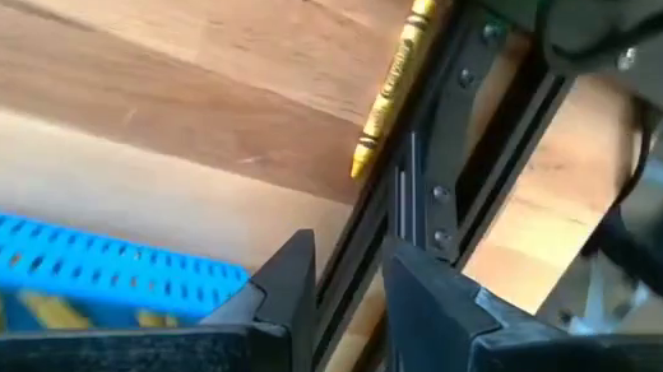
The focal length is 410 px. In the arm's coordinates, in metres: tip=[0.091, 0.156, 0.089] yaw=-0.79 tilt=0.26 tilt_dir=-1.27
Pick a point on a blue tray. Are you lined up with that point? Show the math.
Blue tray: pixel (56, 263)
Where the gripper would land: (291, 120)
Error right in the image ≈ -0.104 m
Error up in the image ≈ -0.039 m
Image right, in the arm's axes = (cos(yaw), sin(yaw)) = (cos(-0.79), sin(-0.79)) = (0.704, -0.710)
Image up, in the arm's axes = (-sin(yaw), cos(yaw)) = (0.710, 0.704)
Move = error right * image right + error up * image up = -0.104 * (0.704, -0.710) + (-0.039) * (0.710, 0.704) = (-0.101, 0.046) m
Target = tip + move = (0.091, 0.156) + (-0.101, 0.046) = (-0.010, 0.202) m
Distance to move = sqrt((-0.101)^2 + 0.046^2) = 0.111 m
Lined up (within 0.02 m)? 0.111 >= 0.02, so no
